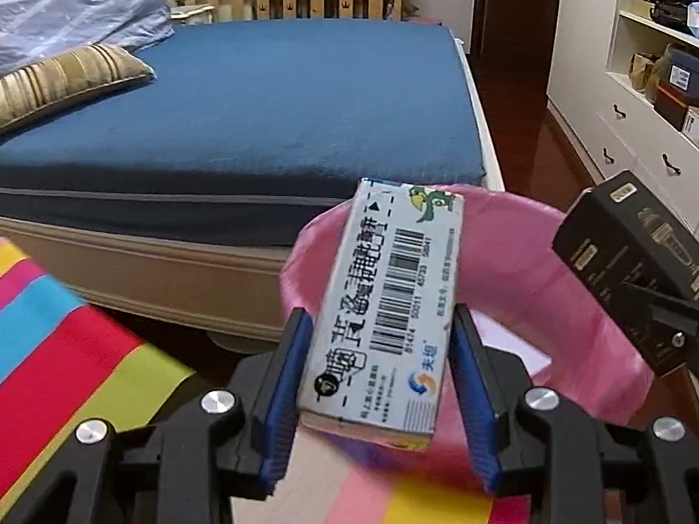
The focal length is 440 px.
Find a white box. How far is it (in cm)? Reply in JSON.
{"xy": [372, 377], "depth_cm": 9.6}
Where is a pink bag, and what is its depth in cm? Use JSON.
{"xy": [513, 276], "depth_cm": 35.9}
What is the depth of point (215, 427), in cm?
6.7
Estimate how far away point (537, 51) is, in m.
3.399
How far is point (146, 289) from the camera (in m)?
0.871
